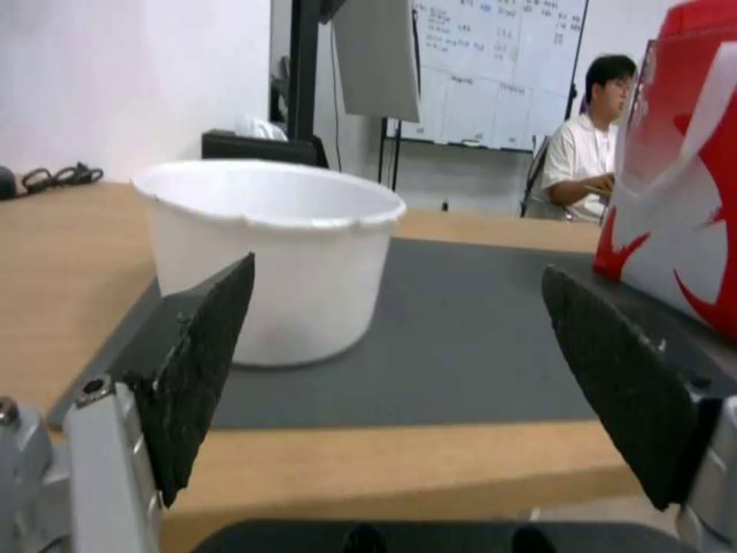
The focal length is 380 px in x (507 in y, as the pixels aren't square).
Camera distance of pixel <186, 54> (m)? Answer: Pixel <186, 54> sits about 0.719 metres away.
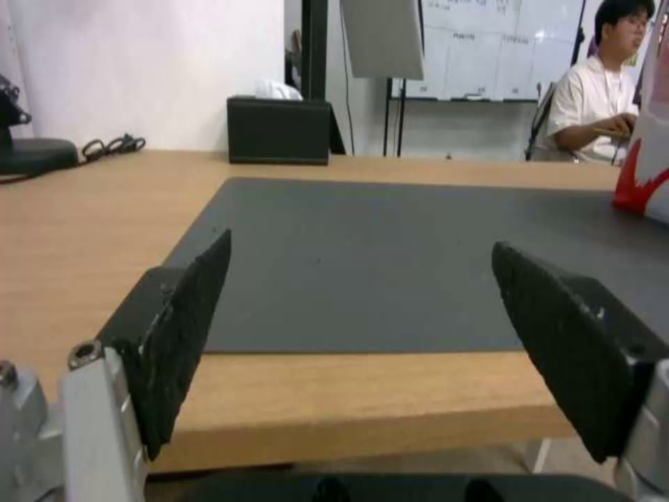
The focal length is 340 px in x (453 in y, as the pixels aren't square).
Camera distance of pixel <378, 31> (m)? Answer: Pixel <378, 31> sits about 1.773 metres away.
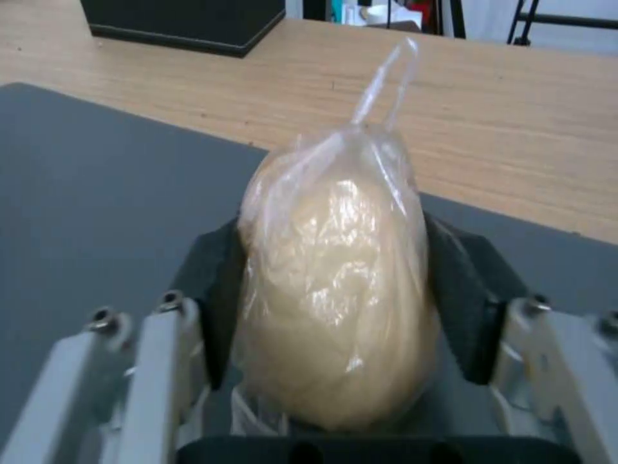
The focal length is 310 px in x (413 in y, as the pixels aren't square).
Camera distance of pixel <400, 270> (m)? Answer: Pixel <400, 270> sits about 0.094 metres away.
